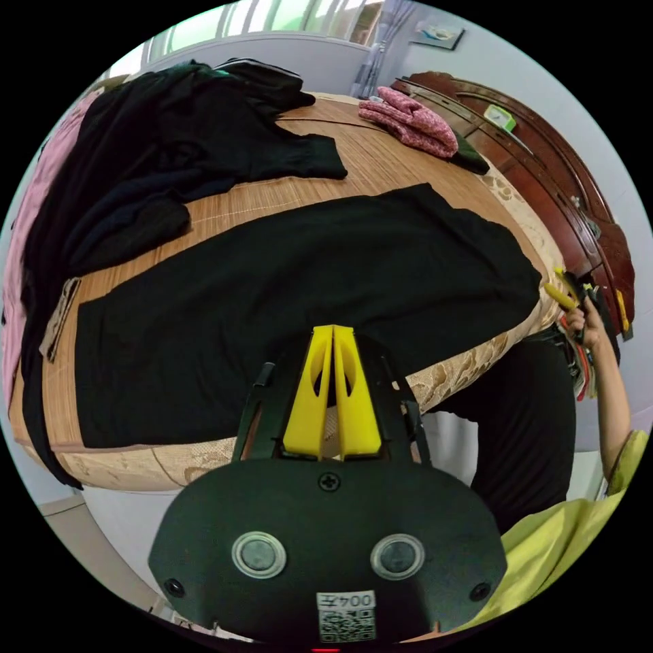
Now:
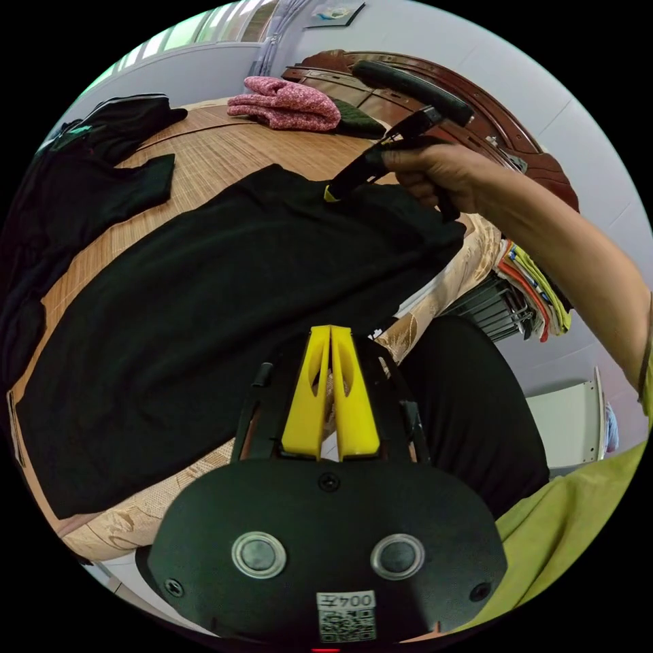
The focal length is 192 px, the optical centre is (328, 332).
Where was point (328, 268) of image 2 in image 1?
[473, 280]
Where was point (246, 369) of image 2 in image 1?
[431, 325]
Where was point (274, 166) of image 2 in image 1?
[427, 185]
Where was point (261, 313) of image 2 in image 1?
[442, 293]
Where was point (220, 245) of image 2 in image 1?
[412, 236]
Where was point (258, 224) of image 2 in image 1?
[432, 232]
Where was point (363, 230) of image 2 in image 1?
[488, 261]
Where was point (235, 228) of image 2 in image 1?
[419, 228]
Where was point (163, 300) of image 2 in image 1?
[377, 256]
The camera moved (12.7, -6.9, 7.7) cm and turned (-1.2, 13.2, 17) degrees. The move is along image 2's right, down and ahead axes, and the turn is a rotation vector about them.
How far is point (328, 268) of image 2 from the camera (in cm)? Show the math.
In image 1: (473, 280)
Lens distortion: too large to triangulate
Estimated depth ≈ 19.6 cm
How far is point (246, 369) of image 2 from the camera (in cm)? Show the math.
In image 1: (431, 325)
Lens distortion: too large to triangulate
Estimated depth ≈ 14.5 cm
